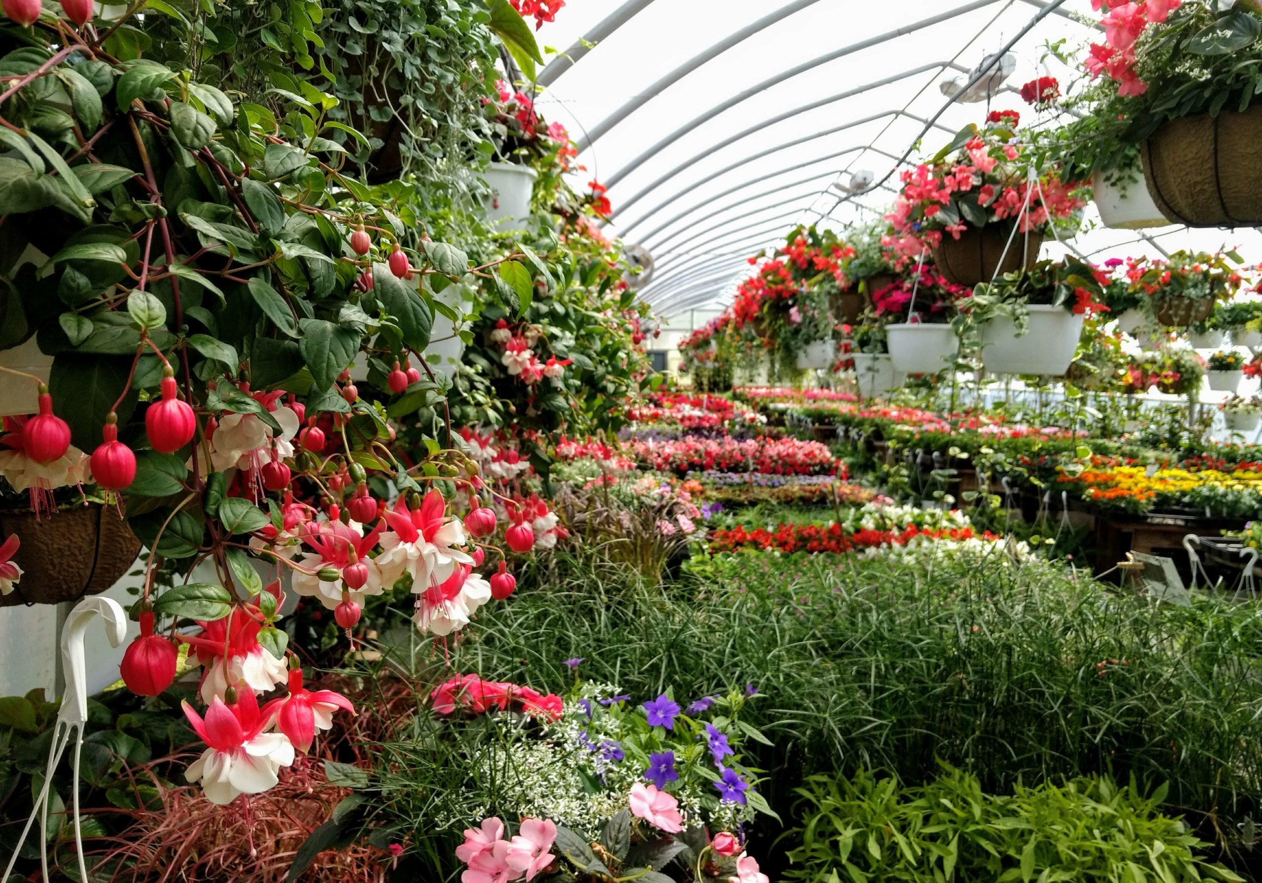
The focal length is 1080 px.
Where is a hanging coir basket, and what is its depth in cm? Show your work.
Position in the image: (986, 254)
Endpoints: (934, 262), (1041, 244)
Size in pixels = √((1041 − 934)² + (262 − 244)²) = 109 px
True size ≈ 29.5 cm
Depth = focal length × true size ÷ size in pixels = 1080 × 29.5 ÷ 109 = 292.3 cm
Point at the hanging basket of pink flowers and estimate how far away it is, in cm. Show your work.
Position in the image: (979, 205)
Endpoints: (889, 242), (1053, 172)
Size in pixels = √((1053 − 889)² + (242 − 172)²) = 178 px
True size ≈ 47.4 cm
Depth = focal length × true size ÷ size in pixels = 1080 × 47.4 ÷ 178 = 287.6 cm
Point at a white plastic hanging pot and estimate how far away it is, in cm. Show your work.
Position in the image: (1034, 343)
Endpoints: (982, 354), (1082, 331)
Size in pixels = √((1082 − 982)² + (354 − 331)²) = 103 px
True size ≈ 26.6 cm
Depth = focal length × true size ÷ size in pixels = 1080 × 26.6 ÷ 103 = 278.9 cm
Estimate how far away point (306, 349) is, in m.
1.100
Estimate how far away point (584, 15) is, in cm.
429.7
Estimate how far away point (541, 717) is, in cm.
168.9
